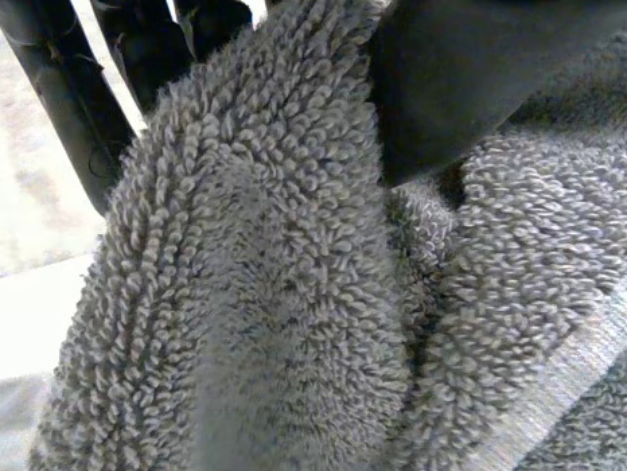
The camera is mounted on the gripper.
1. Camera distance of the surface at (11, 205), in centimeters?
The camera is 60.5 centimeters from the surface at (11, 205).
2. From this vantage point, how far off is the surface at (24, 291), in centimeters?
Looks like 57.4 centimeters.
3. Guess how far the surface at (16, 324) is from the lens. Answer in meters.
That's 0.495 meters.
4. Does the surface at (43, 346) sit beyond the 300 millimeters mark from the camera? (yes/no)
Yes.
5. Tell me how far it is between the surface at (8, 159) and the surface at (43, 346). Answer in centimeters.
About 26.5 centimeters.
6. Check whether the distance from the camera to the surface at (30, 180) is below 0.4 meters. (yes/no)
No.
